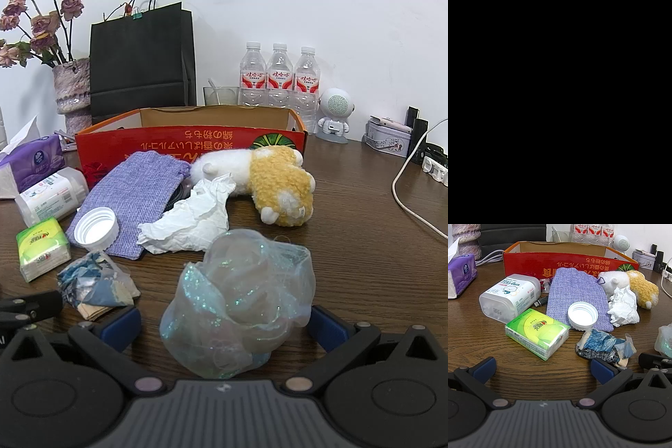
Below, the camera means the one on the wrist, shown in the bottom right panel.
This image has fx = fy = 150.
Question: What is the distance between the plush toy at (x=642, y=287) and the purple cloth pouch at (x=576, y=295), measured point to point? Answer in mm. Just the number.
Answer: 141

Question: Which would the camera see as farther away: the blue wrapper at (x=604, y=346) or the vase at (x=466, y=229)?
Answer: vase

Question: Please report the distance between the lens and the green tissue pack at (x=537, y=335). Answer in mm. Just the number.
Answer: 162

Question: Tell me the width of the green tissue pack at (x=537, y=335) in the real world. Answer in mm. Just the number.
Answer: 65

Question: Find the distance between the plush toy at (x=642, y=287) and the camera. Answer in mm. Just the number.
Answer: 234

